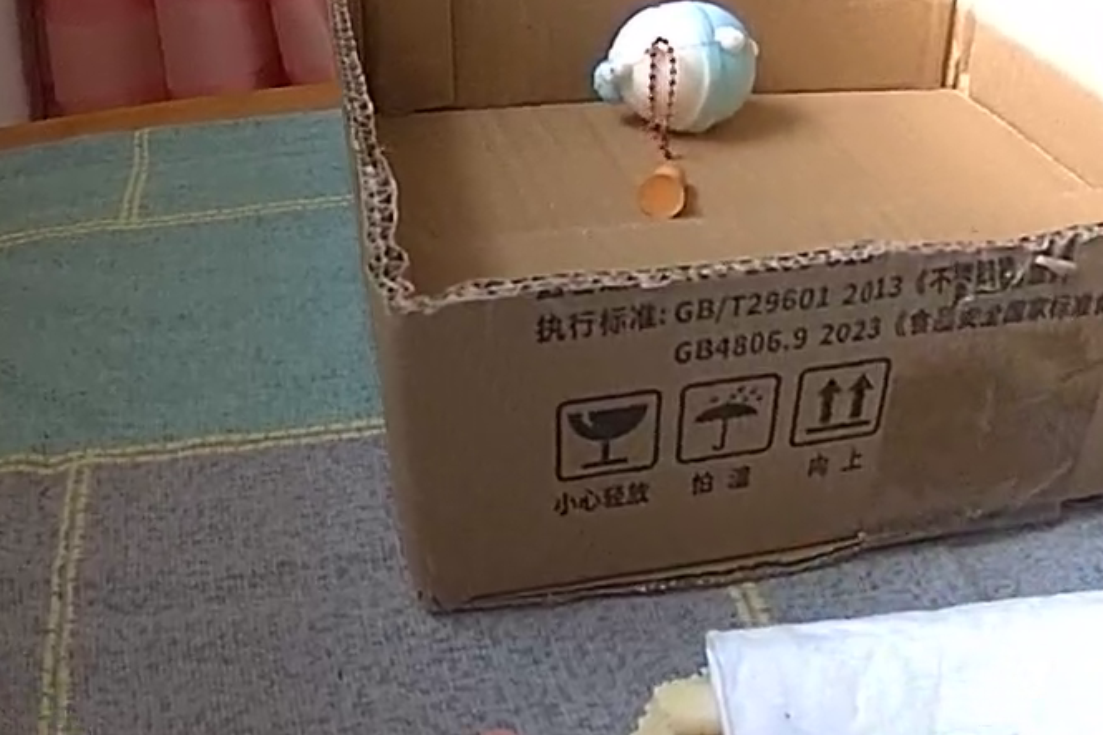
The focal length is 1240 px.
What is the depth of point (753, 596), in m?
0.261
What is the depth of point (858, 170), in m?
0.400
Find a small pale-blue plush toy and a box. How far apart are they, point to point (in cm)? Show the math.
Small pale-blue plush toy: at (684, 90), depth ≈ 39.4 cm
Box: at (977, 269), depth ≈ 22.7 cm
Difference across the image ≈ 9.2 cm
Depth difference = 39.4 - 22.7 = 16.7 cm
Total distance = √(difference across the image² + depth difference²) = √(9.2² + 16.7²) = 19.1 cm
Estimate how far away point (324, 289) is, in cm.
36.0
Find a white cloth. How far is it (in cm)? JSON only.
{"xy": [1098, 681], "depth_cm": 20.9}
